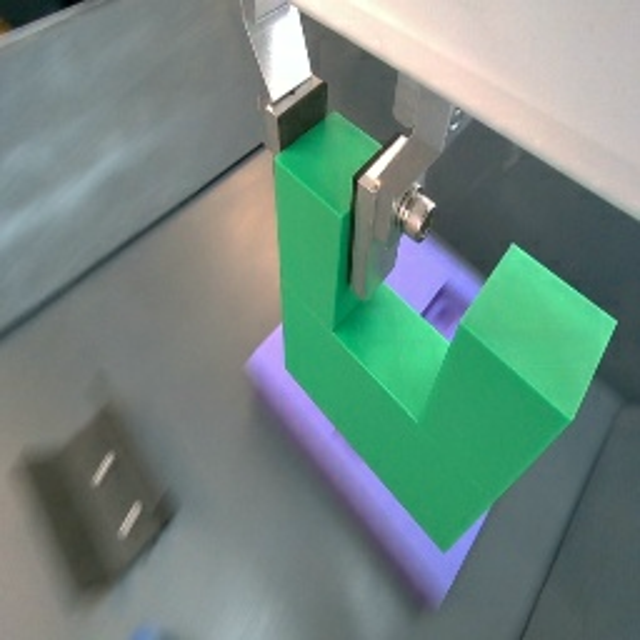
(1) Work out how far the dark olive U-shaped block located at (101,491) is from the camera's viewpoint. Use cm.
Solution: It's about 37.2 centimeters away.
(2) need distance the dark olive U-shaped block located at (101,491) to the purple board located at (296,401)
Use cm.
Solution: Estimated: 19.9 centimeters.
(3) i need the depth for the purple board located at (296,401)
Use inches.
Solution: 14.5 inches or so.
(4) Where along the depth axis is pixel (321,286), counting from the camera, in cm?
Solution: 13.6 centimeters.
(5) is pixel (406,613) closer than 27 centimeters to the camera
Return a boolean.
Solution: False
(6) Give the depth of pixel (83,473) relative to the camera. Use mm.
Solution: Approximately 378 millimeters.
